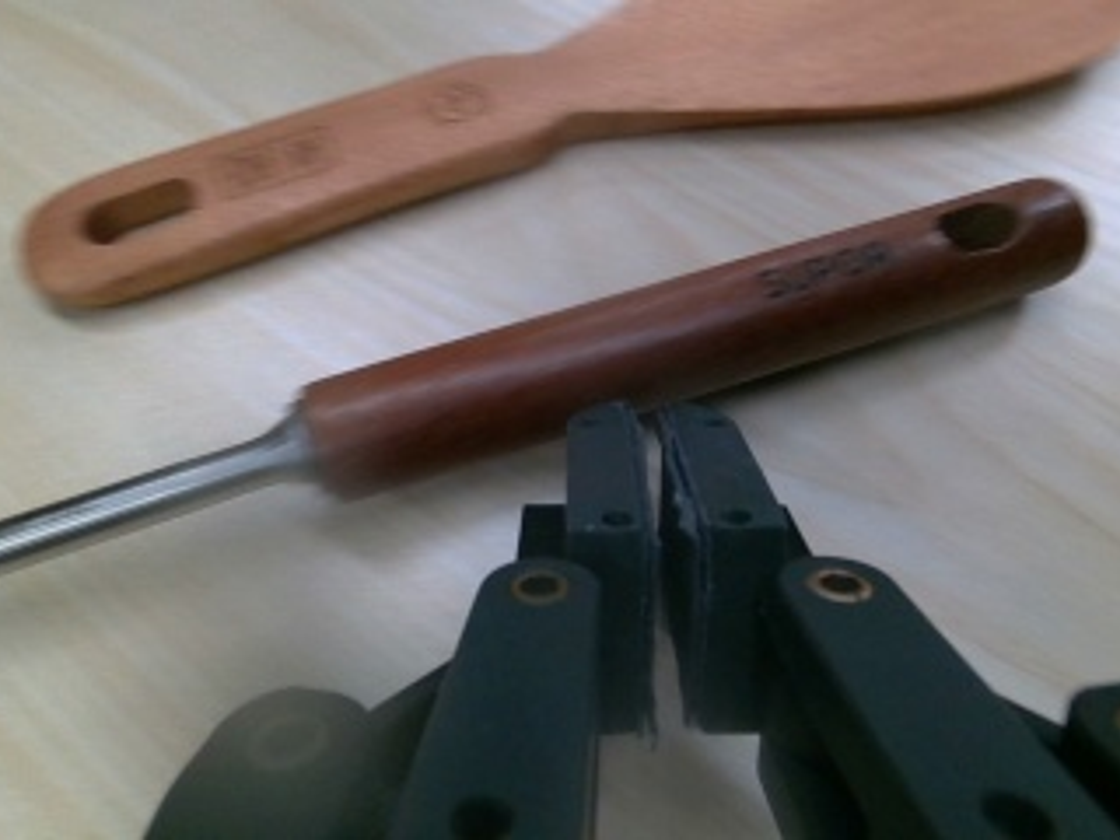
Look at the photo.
Q: Does the brown handle located at (726, 323) measure less than 4 cm from side to side?
A: Yes
Q: Need to know how long the brown handle located at (726, 323) is before moving on. Round it.
A: 12 cm
Q: Find the distance between the wooden spatula located at (680, 61) and the brown handle located at (726, 323). Round it.
A: 6 cm
